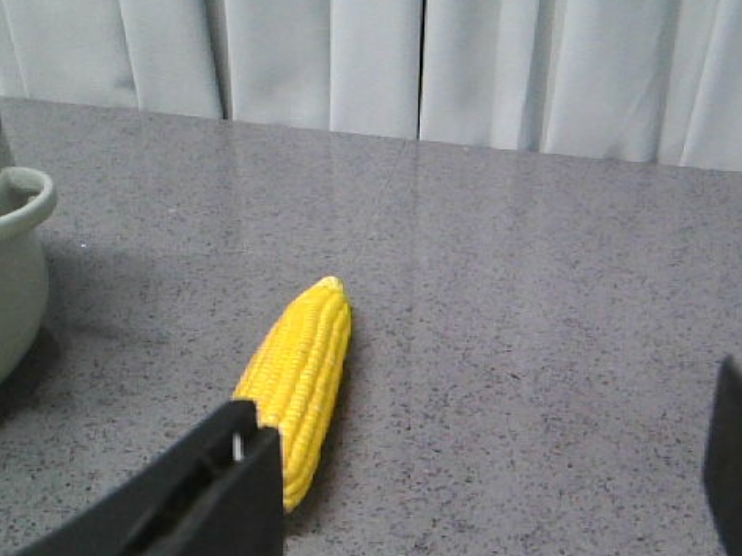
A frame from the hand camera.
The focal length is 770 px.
How much more must the gripper move forward for its fingers to be level with the corn at (293,376)? Approximately 235 mm
Relative to my fingertips, how far to the side is the corn at (293,376)? 94 mm left
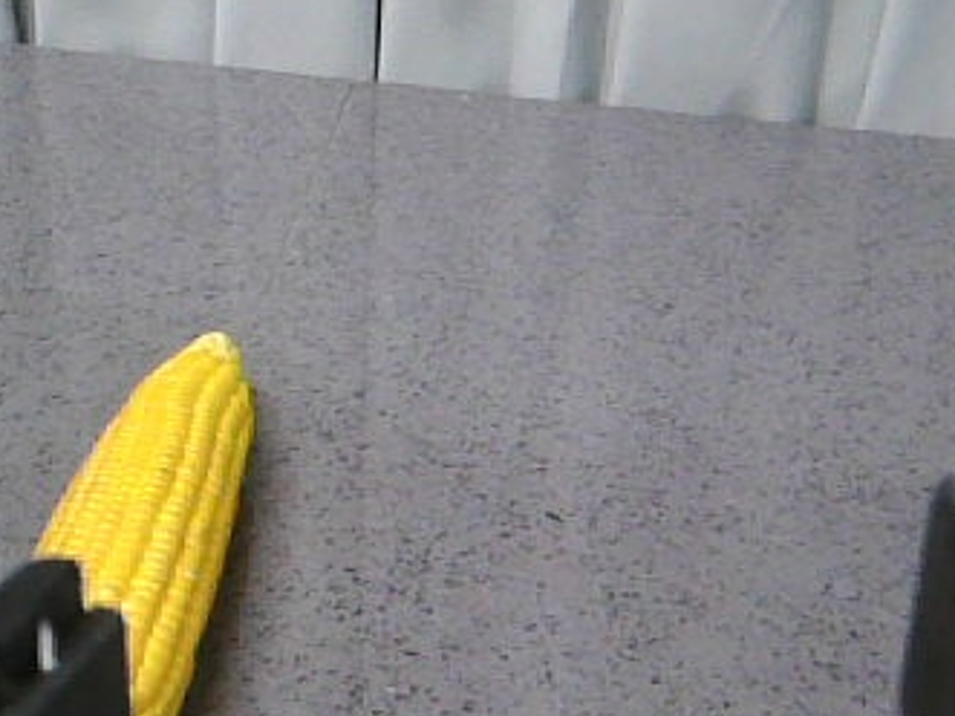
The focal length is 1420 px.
How much more must the gripper move forward for its fingers to be level with the corn at (148,509)? Approximately 237 mm
Relative to my fingertips, how far to the side is the corn at (148,509)? 95 mm left
